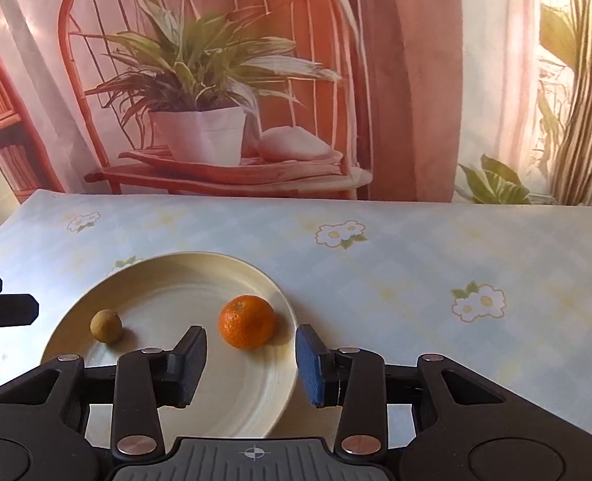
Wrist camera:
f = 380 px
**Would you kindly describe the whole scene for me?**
A black gripper reaches over a round, cream-coloured dish holding an orange fruit-like item and a smaller brownish round item. The dish sits on a pale tablecloth with a white flower pattern. Behind it is a backdrop showing a potted plant on a reddish chair, along with pinkish curtains and more greenery.

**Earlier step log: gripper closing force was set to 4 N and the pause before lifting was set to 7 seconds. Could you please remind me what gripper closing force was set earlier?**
4 N

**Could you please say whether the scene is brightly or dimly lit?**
It is brightly lit.

**Nearer to camera: point x=243, y=89, or point x=90, y=320? Tell me briefly.**
Point x=90, y=320, I think.

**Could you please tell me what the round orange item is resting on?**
A cream-coloured round plate

**Please report the distance between the lens and the plate at x=186, y=275. (in millimetres) No need to be exact. Tell me briefly.**
Roughly 307 millimetres.

